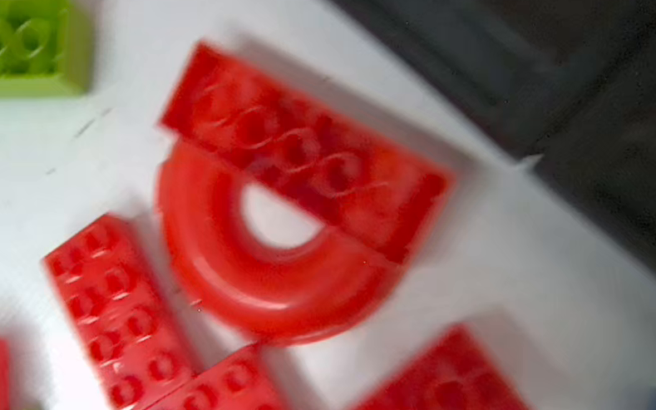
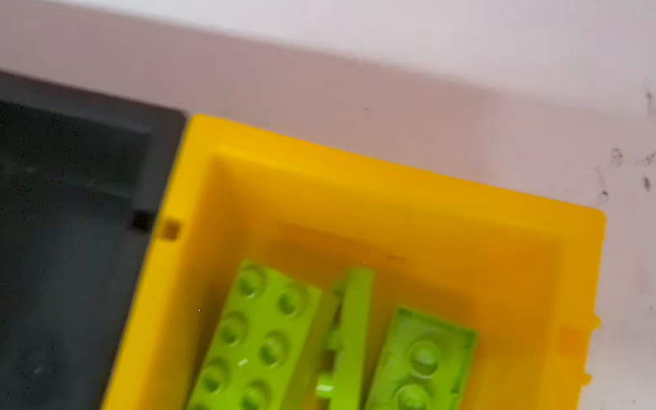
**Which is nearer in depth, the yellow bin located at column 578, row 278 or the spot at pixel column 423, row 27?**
The yellow bin located at column 578, row 278

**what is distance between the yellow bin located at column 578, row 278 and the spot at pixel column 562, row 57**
Around 12.9cm

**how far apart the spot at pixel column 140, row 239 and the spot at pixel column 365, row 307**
Around 7.9cm

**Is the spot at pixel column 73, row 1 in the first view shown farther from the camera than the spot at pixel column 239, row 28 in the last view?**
No

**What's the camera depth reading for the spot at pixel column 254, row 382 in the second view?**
Around 18.2cm

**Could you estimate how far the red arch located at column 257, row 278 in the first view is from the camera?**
Around 18.9cm

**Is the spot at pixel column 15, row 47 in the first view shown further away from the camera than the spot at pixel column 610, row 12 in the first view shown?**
Yes

